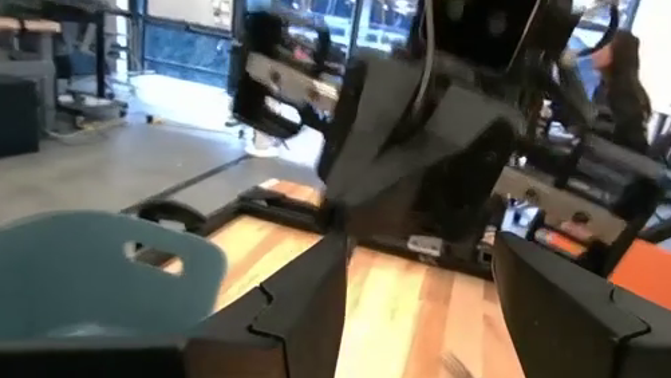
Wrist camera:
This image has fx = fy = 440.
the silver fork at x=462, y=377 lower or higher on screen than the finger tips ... lower
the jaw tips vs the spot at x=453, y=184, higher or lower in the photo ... lower
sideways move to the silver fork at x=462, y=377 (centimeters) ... right 7.2
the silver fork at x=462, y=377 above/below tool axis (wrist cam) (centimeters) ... down 29.0
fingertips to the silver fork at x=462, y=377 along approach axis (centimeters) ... 24.9
